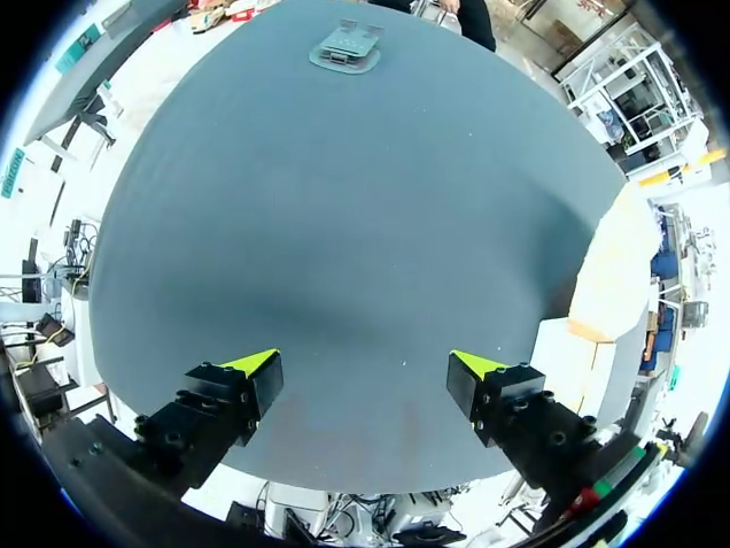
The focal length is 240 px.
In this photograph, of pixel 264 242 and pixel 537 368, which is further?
pixel 537 368

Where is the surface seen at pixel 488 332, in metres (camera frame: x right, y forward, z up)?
(0.117, 0.204, -0.056)

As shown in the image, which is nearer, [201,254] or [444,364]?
[201,254]

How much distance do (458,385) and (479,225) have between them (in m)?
0.16

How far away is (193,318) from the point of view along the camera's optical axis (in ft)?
0.53

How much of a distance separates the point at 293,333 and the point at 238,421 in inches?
4.37

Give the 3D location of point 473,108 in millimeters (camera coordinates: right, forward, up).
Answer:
(136, 228, 205)

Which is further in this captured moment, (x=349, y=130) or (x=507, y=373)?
(x=349, y=130)

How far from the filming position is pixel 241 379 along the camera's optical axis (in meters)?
0.07

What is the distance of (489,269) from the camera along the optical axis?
209 millimetres

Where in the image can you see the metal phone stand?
[346, 48]

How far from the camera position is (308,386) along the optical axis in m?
0.17

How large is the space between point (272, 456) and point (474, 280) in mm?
248

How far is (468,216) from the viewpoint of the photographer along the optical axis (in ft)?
0.69

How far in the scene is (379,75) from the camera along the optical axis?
21.0 cm

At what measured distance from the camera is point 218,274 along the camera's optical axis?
169 mm

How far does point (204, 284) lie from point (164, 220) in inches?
3.08

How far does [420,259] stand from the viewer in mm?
198
